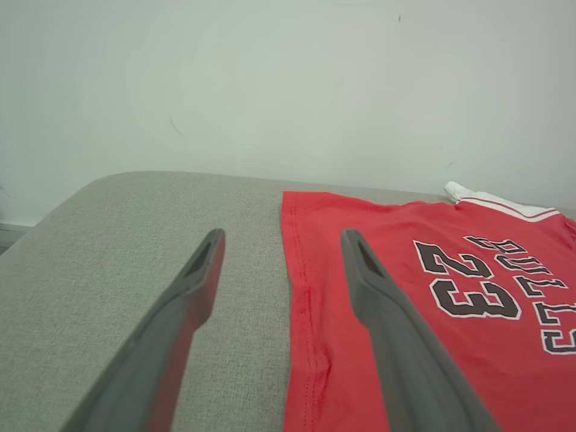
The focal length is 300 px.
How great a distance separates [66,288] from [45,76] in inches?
19.47

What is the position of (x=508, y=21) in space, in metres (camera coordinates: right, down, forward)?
(0.367, -0.324, 0.467)

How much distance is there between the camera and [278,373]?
0.200 m

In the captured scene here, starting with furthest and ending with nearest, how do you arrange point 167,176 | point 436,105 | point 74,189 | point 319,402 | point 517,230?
1. point 74,189
2. point 436,105
3. point 167,176
4. point 517,230
5. point 319,402

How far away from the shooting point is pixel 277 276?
26.6cm

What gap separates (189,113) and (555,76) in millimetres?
678

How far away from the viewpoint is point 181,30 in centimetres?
47.2

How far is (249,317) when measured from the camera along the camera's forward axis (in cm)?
23.0

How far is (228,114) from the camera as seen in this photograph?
545mm

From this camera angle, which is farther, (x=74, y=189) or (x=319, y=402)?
(x=74, y=189)

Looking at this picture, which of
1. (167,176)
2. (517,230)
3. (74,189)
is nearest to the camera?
(517,230)

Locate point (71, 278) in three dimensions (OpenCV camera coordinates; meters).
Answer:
(-0.197, 0.057, 0.254)

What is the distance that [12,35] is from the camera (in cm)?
46.7

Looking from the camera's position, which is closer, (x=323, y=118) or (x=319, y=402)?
(x=319, y=402)

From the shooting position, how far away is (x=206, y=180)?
1.385 ft

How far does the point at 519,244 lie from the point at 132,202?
473 millimetres

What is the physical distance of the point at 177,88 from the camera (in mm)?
520

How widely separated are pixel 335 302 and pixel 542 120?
61.0 cm

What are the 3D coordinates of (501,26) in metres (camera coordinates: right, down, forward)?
(0.357, -0.318, 0.471)

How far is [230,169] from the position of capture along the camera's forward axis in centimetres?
60.4

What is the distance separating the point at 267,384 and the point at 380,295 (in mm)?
153

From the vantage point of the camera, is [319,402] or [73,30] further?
[73,30]

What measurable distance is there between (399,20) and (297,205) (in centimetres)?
37.3
